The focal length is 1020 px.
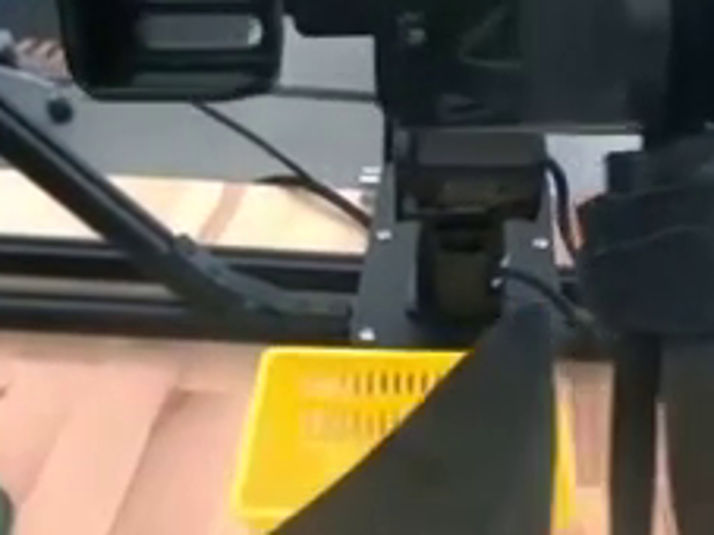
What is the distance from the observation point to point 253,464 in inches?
19.34

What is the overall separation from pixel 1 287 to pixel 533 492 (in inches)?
25.51

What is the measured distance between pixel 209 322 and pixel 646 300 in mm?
555

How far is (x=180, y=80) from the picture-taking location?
0.584ft

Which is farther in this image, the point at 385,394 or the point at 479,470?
the point at 385,394

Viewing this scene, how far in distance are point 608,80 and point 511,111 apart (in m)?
0.048

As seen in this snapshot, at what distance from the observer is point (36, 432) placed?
23.14 inches

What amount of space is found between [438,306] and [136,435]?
0.587ft

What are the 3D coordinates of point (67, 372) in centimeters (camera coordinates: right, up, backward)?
(-16.1, -5.8, -62.5)

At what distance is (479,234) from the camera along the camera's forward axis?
601 mm

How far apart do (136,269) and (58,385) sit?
93 mm

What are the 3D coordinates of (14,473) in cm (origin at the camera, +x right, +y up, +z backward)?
(-17.0, -10.2, -56.3)

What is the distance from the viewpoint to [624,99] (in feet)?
0.303

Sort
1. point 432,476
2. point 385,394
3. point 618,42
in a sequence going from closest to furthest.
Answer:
point 432,476
point 618,42
point 385,394

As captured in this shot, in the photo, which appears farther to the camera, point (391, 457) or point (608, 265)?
point (608, 265)

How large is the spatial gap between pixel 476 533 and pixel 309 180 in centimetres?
73.5

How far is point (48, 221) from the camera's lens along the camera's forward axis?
74.1 centimetres

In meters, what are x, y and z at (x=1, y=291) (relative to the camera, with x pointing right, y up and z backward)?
(-0.213, -0.012, -0.671)

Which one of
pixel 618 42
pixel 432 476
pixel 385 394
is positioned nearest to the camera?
pixel 432 476

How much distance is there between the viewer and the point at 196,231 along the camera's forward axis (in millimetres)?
741

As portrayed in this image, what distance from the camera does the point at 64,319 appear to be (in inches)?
25.75

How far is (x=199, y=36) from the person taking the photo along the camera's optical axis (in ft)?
0.582
